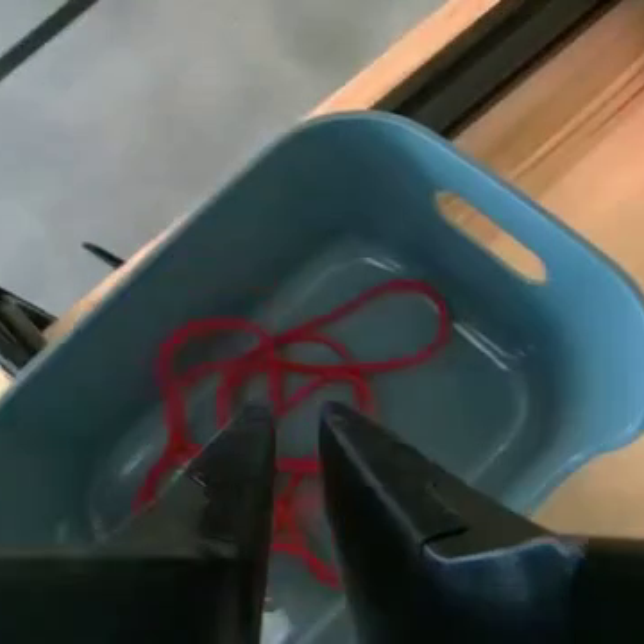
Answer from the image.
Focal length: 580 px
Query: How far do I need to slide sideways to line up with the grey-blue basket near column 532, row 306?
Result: The side-to-side move that centers the gripper on the grey-blue basket near column 532, row 306 is 62mm right.
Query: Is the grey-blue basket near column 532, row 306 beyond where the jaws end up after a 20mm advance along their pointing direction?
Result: Yes.
